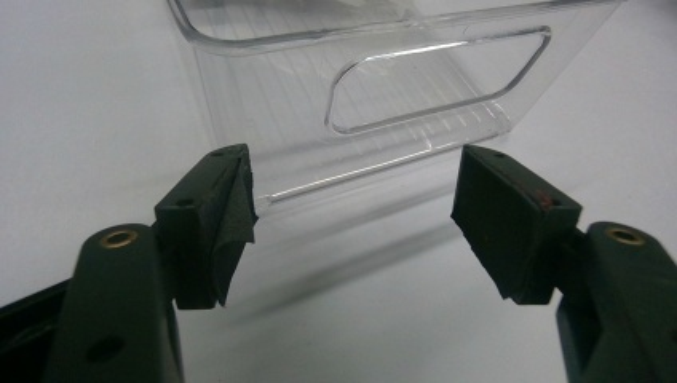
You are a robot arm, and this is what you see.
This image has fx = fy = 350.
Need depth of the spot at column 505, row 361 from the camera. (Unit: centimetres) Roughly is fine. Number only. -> 13
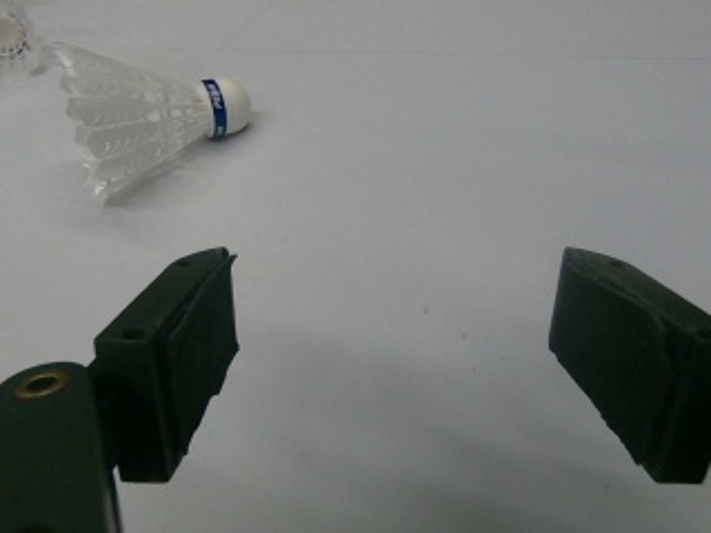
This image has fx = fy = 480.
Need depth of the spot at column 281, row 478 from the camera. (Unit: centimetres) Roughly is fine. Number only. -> 12
